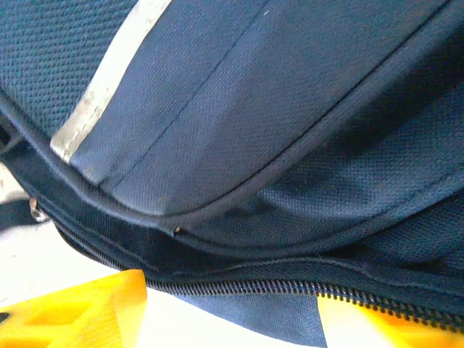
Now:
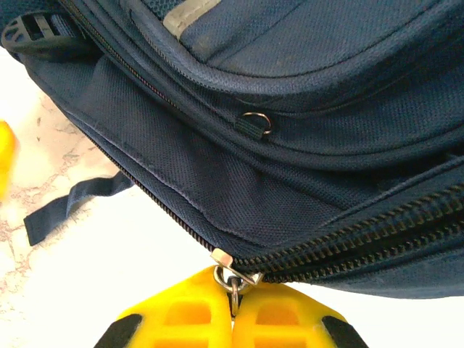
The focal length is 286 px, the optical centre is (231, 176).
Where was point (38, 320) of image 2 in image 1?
out of view
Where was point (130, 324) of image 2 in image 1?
on the gripper
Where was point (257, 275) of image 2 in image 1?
moved
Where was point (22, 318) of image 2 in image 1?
out of view
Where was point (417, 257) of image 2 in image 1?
on the gripper
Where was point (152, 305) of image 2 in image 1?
on the gripper
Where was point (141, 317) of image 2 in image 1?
on the gripper
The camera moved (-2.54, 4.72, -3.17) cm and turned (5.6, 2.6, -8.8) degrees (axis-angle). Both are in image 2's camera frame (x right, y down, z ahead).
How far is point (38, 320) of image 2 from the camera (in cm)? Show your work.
Same point in image 1: out of view, so can't triangulate
Estimated depth ≈ 22.6 cm
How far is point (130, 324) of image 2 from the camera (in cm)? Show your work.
Same point in image 1: it moves with the camera, so can't triangulate
Estimated depth ≈ 6.0 cm
